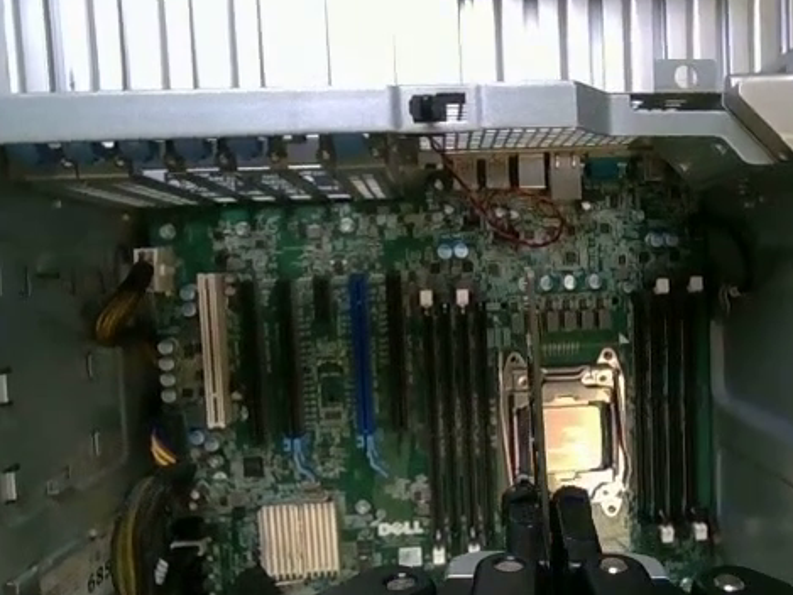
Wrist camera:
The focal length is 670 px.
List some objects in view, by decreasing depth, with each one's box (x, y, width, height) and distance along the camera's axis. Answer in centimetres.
- silver heatsink: [257, 502, 83, 81], 38.5 cm
- black and yellow cable: [150, 429, 28, 39], 34.3 cm
- black and yellow cable: [93, 260, 61, 87], 30.7 cm
- grey metal part: [654, 59, 68, 34], 25.6 cm

